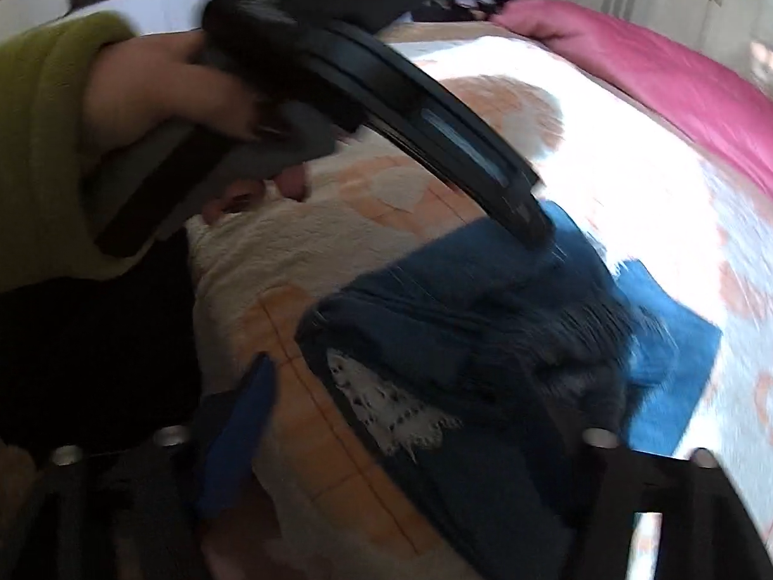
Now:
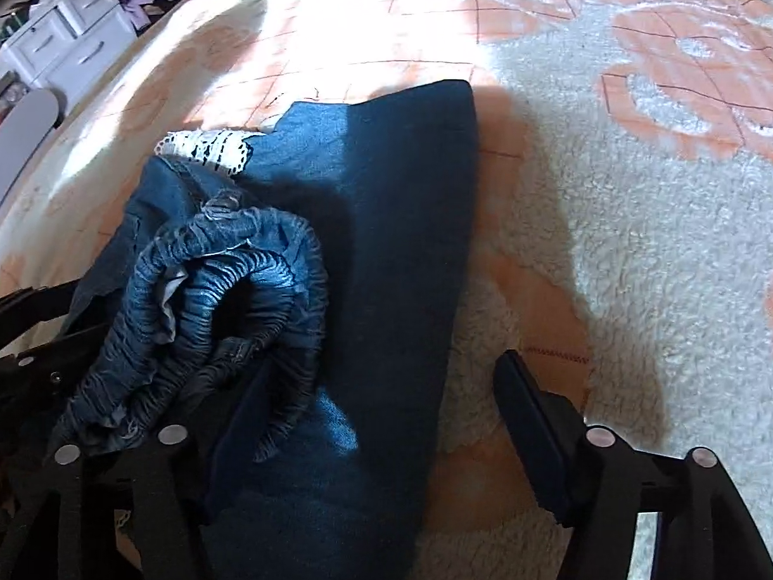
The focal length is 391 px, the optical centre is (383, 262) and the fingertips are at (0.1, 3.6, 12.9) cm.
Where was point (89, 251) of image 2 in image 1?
[414, 194]
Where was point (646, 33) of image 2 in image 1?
out of view
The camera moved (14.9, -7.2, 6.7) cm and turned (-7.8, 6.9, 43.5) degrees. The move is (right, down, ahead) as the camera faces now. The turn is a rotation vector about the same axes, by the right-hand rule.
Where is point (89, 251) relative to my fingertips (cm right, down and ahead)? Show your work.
In image 1: (414, 194)
Lens distortion: too large to triangulate
Depth by eye ≈ 23.2 cm
Right of the camera ≈ -22.0 cm
Down from the camera ≈ -0.8 cm
From the fingertips = (right, down, depth) - fingertips = (-22.0, -0.8, 23.2) - (0.1, 3.6, 12.9) = (-22.1, -4.4, 10.3) cm
Would the fingertips close on that exact spot? no
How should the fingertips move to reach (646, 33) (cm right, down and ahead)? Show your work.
In image 1: out of view, so can't triangulate
Depth by eye ≈ 18.1 cm
Right of the camera ≈ 17.4 cm
Down from the camera ≈ -15.2 cm
From the fingertips = (right, down, depth) - fingertips = (17.4, -15.2, 18.1) - (0.1, 3.6, 12.9) = (17.3, -18.8, 5.2) cm
Would the fingertips close on that exact spot? no
